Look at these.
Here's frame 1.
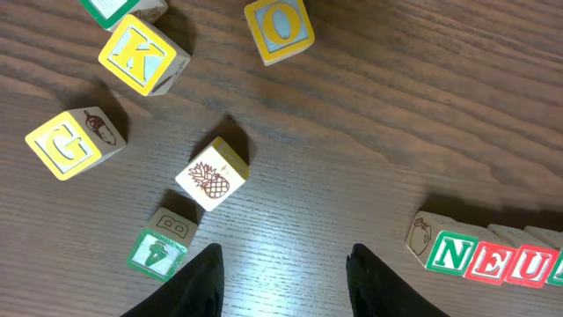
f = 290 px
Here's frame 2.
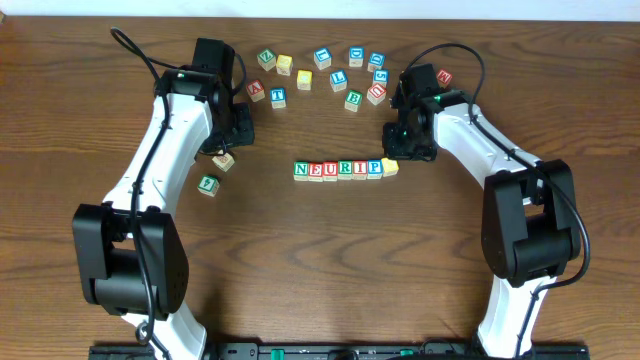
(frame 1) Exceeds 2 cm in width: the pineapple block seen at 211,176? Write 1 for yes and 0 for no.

1

